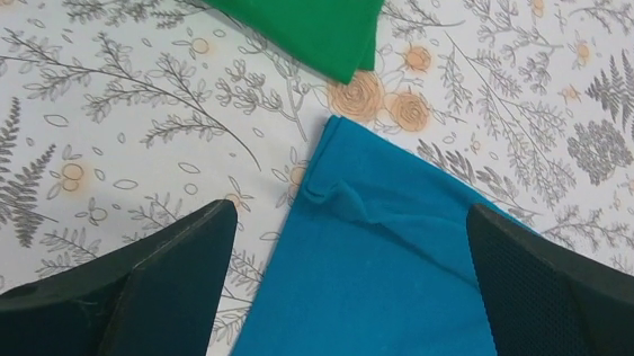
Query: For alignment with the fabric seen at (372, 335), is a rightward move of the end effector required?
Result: Yes
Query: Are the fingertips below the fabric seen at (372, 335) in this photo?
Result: No.
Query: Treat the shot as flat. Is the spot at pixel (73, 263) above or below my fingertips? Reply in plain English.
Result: The spot at pixel (73, 263) appears below the fingertips in the shot.
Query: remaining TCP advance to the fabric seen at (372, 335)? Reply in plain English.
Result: The axial distance from the jaws to the fabric seen at (372, 335) is 5 mm.
